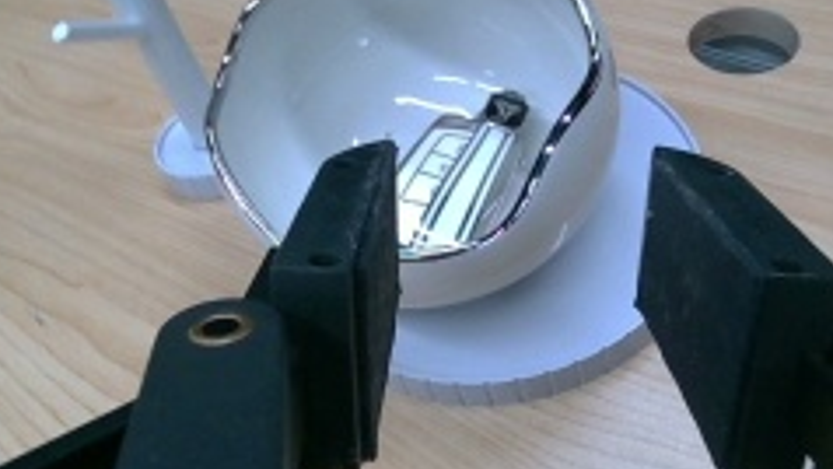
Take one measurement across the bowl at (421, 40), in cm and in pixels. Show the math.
Physical span ≈ 13.5 cm
Edge pixels: (241, 15), (597, 188)
Apparent span = sqrt((597 - 241)^2 + (188 - 15)^2) = 396 px
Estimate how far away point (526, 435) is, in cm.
25.1
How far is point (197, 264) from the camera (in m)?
0.328
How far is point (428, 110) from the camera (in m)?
0.299
